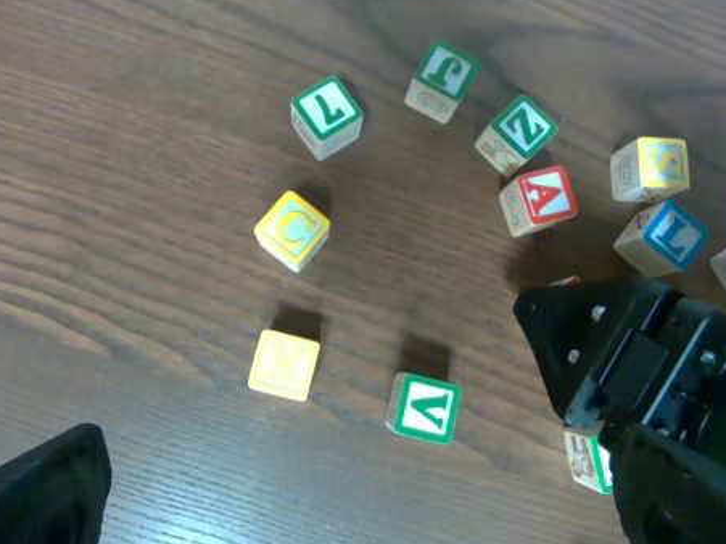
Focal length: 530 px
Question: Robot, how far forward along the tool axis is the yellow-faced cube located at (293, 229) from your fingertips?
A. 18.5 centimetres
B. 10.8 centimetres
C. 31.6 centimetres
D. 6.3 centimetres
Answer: A

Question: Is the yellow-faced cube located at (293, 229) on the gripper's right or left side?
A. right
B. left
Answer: B

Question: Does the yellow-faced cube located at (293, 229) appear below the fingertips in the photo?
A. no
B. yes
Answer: A

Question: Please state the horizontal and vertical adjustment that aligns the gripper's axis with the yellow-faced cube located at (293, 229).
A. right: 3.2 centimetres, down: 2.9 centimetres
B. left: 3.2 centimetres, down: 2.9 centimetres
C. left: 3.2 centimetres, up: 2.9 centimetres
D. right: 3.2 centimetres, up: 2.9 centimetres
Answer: B

